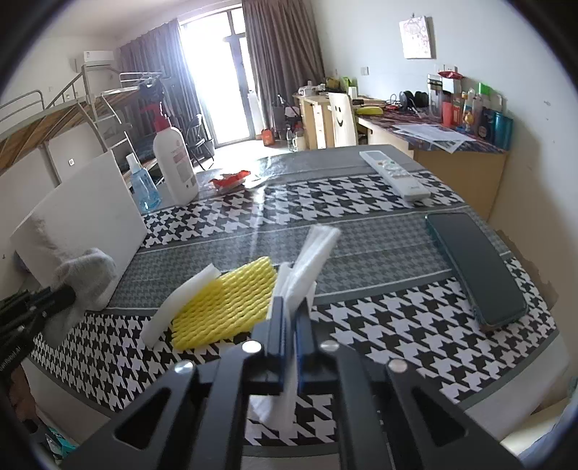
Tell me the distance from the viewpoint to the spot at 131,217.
approximately 28.3 centimetres

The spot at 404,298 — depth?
approximately 17.7 centimetres

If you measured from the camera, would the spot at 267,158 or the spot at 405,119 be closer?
the spot at 267,158

